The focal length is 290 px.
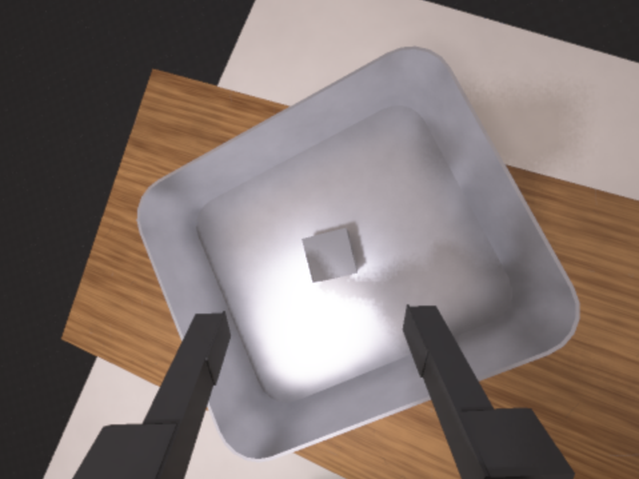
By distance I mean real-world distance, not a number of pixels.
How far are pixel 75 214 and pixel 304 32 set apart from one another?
1.576 m

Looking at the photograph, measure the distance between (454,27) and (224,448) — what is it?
49.3 centimetres

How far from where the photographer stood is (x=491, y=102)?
0.907ft

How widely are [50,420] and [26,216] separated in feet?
3.239

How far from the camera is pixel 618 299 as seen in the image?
0.826ft

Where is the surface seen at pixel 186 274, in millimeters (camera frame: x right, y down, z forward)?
(-123, 32, 265)

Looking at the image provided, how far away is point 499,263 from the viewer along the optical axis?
0.872 ft

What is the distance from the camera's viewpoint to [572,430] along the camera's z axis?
0.253 m

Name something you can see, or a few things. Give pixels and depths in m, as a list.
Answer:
- block (330, 255): 0.250 m
- bin (408, 242): 0.279 m

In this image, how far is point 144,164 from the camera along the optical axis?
33.4cm

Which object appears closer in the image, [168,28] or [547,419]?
[547,419]

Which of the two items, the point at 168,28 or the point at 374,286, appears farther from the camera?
the point at 168,28

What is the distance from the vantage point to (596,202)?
0.846 feet

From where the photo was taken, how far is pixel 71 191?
1.385m

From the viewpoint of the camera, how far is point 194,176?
25.2 centimetres

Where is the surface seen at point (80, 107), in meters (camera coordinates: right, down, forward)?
(-1.166, -0.644, 1.398)

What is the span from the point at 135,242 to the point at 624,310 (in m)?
0.490
